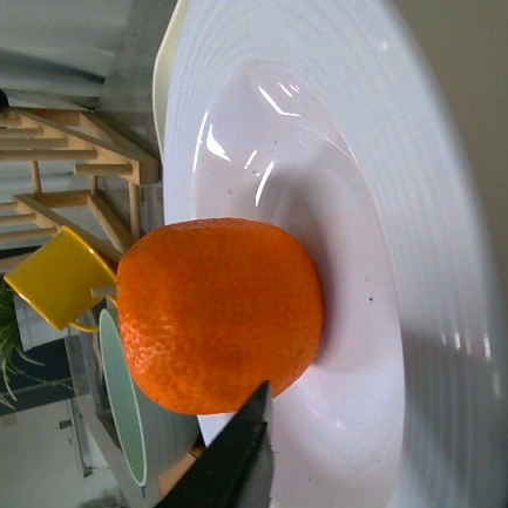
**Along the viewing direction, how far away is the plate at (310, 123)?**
Approx. 6.1 inches.

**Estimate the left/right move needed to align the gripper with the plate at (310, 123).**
Left by 0.3 inches.

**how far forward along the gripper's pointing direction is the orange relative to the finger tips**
Approx. 1.5 inches.

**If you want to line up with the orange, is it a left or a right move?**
Left.

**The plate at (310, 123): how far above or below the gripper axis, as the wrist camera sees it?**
Up by 1.5 inches.

